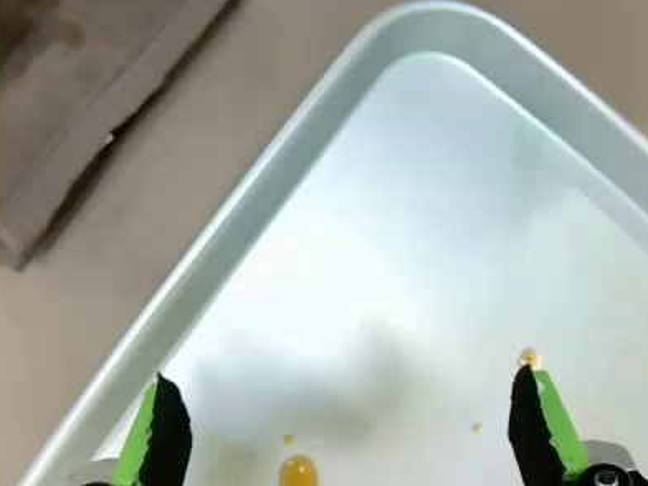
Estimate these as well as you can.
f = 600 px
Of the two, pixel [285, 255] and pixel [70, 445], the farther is pixel [285, 255].
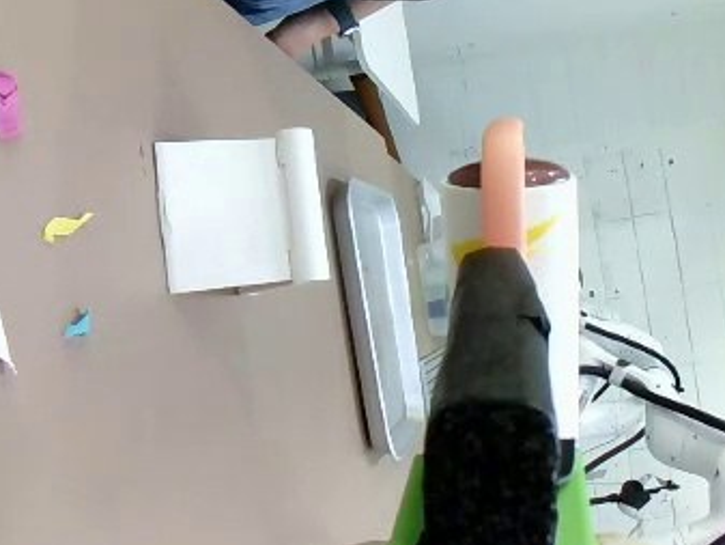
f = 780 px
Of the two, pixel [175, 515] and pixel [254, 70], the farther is pixel [254, 70].
